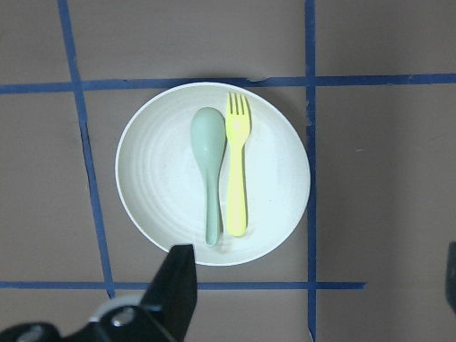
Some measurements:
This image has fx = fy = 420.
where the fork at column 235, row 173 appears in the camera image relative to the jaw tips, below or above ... Above.
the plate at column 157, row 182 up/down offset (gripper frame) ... Down 6 centimeters.
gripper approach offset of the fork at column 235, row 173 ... 28 centimeters.
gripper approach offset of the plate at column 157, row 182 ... 29 centimeters.
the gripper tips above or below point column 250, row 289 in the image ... Above.
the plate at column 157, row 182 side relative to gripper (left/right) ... Left.
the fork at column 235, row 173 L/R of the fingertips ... Left.
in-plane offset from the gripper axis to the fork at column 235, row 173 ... Left 8 centimeters and down 4 centimeters.
